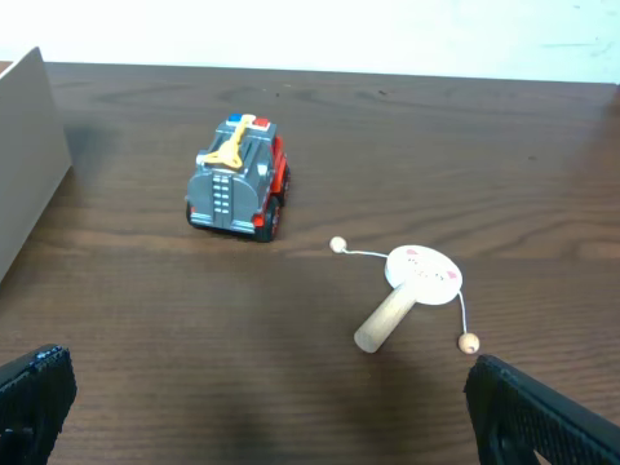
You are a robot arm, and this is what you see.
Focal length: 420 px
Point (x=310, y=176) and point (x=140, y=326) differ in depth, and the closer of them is point (x=140, y=326).
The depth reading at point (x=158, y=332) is 9.3 inches.
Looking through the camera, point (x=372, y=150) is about 16.6 inches away.
